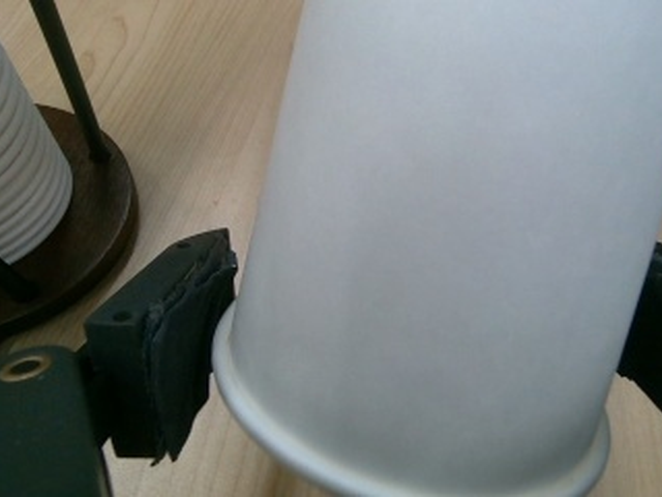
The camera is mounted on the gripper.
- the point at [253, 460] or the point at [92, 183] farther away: the point at [92, 183]
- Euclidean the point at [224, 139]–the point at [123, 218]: 6.6 cm
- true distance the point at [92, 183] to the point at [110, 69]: 8.5 cm
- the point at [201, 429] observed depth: 15.8 cm
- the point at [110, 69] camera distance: 24.1 cm
